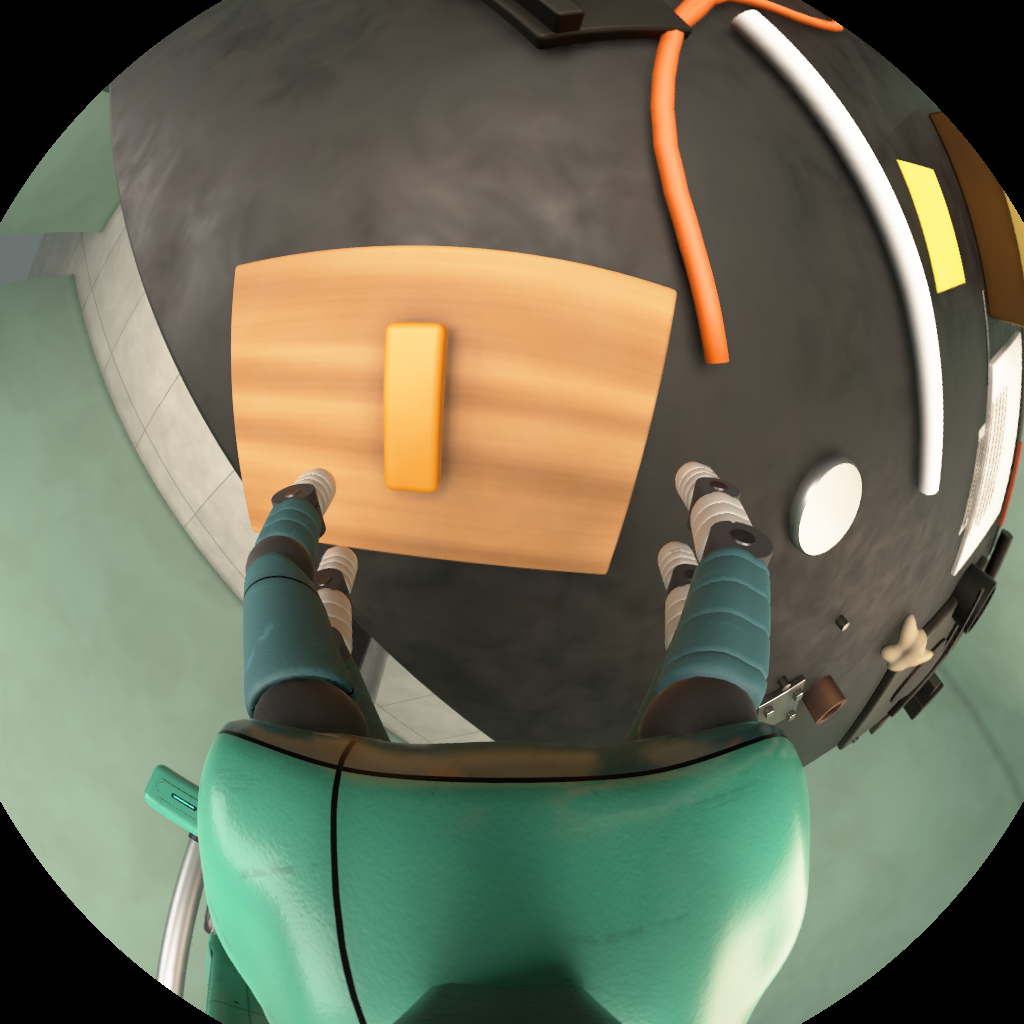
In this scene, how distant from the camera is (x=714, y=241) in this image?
15.2cm

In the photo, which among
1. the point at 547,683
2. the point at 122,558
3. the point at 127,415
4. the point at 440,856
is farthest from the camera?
the point at 127,415

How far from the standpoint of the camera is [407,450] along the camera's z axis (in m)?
0.185

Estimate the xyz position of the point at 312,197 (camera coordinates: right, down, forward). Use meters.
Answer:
(-0.124, -0.196, 0.133)

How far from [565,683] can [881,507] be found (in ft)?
1.366

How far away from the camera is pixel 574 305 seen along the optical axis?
169 mm

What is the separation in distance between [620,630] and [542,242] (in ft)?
0.989

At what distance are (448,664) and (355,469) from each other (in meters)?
0.202

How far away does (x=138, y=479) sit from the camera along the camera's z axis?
91.8 cm

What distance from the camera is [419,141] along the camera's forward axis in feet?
0.401

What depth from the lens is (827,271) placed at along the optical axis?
0.486ft

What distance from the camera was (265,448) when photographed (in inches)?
7.83

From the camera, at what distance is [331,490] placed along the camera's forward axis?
0.121 metres

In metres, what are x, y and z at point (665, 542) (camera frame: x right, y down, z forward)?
(0.117, 0.023, 0.252)

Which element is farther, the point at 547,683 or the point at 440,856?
the point at 547,683

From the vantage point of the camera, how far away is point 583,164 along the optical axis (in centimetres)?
13.3

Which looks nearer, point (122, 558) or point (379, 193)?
point (379, 193)

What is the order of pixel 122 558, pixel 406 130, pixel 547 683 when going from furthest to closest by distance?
pixel 122 558, pixel 547 683, pixel 406 130

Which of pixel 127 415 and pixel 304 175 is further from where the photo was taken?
pixel 127 415

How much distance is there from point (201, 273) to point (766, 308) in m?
0.401

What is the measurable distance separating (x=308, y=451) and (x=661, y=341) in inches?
8.99

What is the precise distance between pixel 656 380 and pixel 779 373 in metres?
0.110

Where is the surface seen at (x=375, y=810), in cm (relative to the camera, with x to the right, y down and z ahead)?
(-1.3, 2.7, 2.3)
